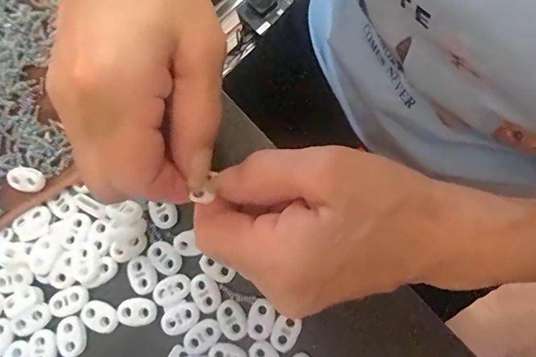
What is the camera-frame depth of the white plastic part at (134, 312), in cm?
24.2
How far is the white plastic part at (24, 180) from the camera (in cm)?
25.6
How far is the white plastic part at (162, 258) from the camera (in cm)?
24.7
